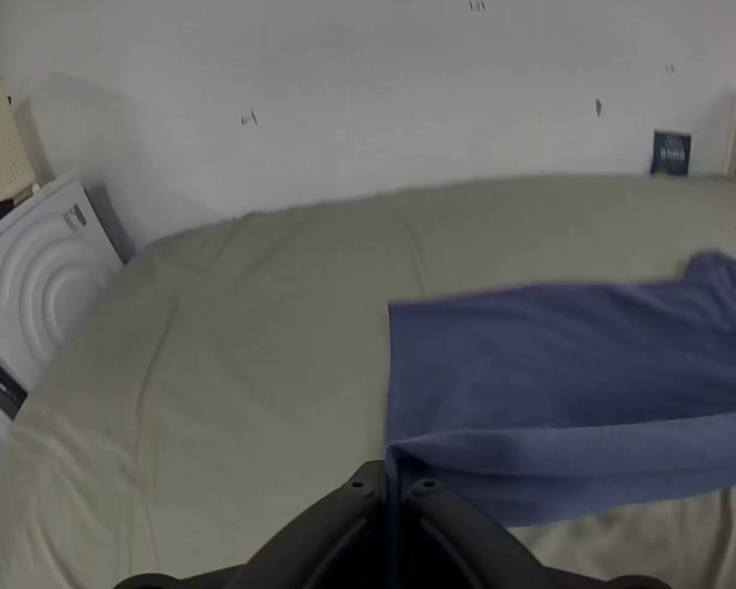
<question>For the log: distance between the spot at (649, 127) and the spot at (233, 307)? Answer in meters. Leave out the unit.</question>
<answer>1.22</answer>
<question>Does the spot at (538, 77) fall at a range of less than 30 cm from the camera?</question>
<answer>no</answer>
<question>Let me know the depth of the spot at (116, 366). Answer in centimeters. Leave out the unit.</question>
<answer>49</answer>
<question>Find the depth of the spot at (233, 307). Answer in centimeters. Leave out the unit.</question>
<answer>55</answer>
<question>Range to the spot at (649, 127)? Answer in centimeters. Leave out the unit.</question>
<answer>73</answer>
